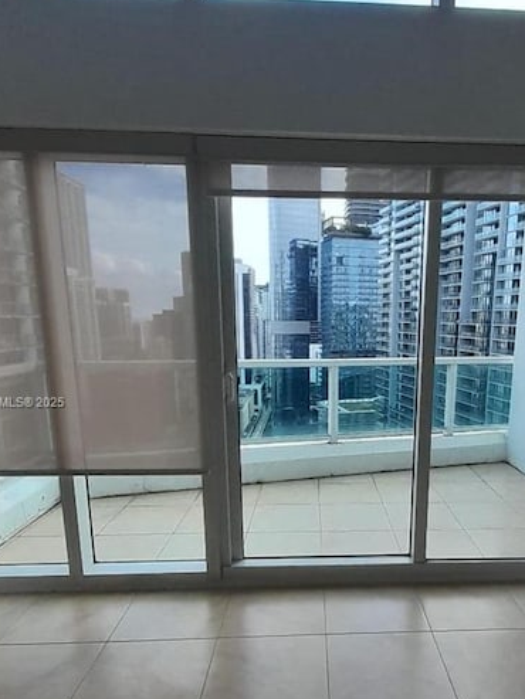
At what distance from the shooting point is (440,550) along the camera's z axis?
8.49 feet

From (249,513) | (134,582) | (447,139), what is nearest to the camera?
(447,139)

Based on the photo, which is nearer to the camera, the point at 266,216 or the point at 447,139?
the point at 447,139

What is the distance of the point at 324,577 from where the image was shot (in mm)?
2402

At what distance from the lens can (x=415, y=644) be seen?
1.89m

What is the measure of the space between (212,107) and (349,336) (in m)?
1.64

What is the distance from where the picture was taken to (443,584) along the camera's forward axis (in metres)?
2.33

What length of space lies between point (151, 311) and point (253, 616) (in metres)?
1.55

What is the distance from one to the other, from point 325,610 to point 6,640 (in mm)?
1458

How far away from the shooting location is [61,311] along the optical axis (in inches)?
93.7

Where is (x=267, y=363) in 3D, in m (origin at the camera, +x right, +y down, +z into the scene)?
(0.06, 0.12, 3.36)

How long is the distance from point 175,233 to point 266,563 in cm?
174

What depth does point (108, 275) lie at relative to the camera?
235 centimetres

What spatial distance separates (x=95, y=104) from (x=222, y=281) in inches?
34.1

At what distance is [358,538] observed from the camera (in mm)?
2901

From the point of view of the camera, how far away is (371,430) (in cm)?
396

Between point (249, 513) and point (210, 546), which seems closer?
point (210, 546)

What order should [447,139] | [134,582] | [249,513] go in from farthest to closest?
[249,513] → [134,582] → [447,139]

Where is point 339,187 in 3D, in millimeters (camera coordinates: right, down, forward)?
(376, -720, 2237)

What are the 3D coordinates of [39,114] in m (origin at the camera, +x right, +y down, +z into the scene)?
(-0.90, -0.95, 2.28)

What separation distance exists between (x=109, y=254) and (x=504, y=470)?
368 cm

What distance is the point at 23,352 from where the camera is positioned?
7.89 ft

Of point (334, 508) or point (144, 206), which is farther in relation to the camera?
point (334, 508)
